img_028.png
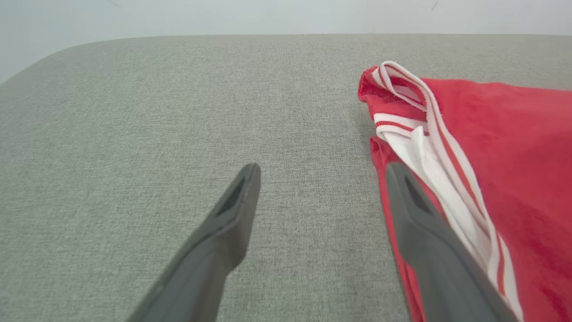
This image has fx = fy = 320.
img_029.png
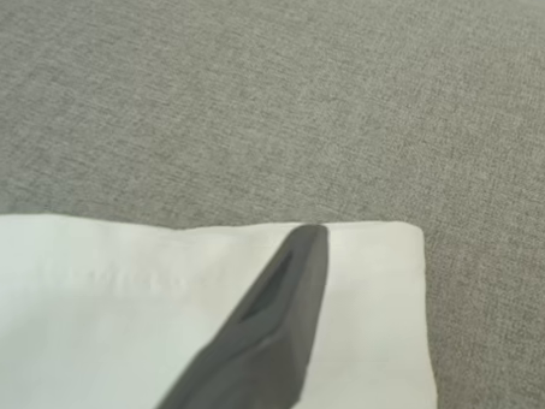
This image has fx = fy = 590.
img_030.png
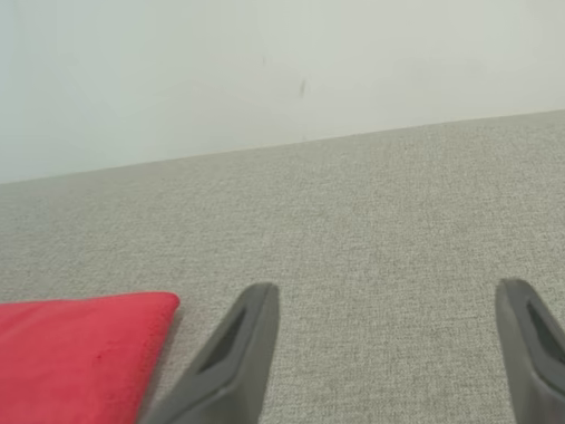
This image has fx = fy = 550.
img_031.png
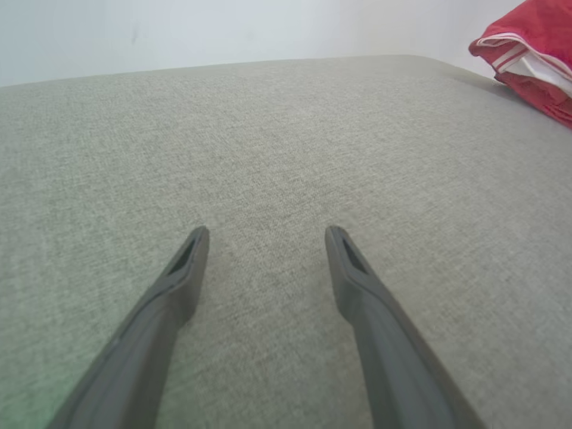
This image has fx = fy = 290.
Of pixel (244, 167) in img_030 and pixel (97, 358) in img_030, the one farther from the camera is pixel (244, 167) in img_030.
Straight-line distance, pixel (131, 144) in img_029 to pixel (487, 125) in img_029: 4.2 inches.
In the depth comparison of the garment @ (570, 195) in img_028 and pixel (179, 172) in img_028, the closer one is the garment @ (570, 195) in img_028.
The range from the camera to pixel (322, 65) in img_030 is 24.0 inches.
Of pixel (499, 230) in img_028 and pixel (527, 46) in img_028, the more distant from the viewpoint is pixel (527, 46) in img_028.
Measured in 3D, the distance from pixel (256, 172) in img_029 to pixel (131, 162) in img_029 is 1.4 inches.
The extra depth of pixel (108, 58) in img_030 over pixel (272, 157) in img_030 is 8.7 inches.
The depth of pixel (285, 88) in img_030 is 24.8 inches.
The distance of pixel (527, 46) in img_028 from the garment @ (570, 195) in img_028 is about 11.6 inches.
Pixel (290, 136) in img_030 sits 25.6 inches from the camera.
